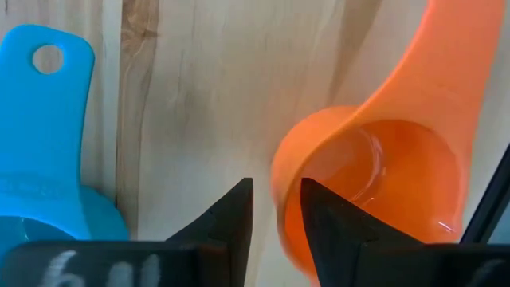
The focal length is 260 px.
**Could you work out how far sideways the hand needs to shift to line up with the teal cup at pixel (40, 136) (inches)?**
Left 3.6 inches.

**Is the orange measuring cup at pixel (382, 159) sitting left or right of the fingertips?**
Right.

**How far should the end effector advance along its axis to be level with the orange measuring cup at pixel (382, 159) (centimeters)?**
2.9 centimeters.

